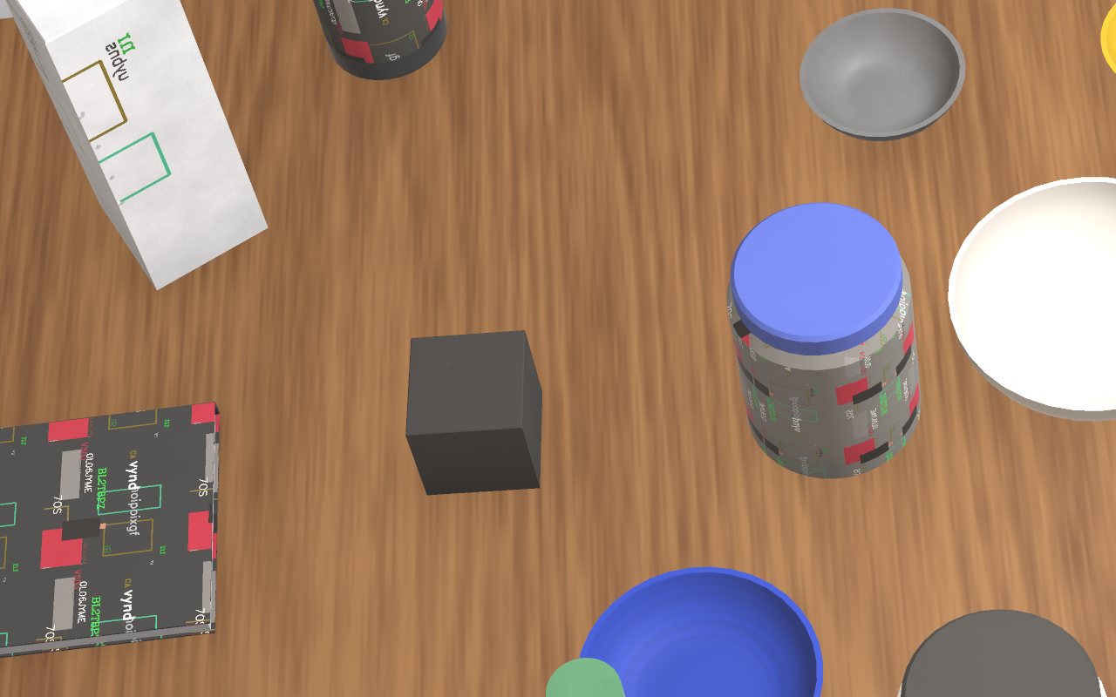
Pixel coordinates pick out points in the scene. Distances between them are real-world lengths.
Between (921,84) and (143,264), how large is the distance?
42.4cm

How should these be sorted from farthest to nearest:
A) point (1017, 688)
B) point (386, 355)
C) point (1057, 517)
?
point (386, 355) → point (1057, 517) → point (1017, 688)

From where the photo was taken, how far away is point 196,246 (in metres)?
1.578

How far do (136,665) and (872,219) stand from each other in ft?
1.378

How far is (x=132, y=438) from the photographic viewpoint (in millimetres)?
1521

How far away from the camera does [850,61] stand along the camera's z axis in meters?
1.592

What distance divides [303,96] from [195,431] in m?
0.228

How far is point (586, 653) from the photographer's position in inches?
54.94

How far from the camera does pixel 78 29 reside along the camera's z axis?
142.2cm

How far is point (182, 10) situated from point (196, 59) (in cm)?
3.6

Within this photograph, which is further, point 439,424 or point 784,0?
point 784,0

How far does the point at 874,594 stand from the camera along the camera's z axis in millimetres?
1419

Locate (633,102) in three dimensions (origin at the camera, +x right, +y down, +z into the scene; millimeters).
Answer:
(41, -133, 1610)

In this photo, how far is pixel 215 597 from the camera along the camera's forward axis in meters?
1.473

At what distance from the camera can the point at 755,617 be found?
1409mm

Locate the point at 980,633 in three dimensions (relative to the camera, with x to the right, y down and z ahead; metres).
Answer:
(0.175, 0.118, 1.230)

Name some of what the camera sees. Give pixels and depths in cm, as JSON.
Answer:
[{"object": "block", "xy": [474, 413], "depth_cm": 144.2}]

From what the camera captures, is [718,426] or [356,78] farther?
[356,78]
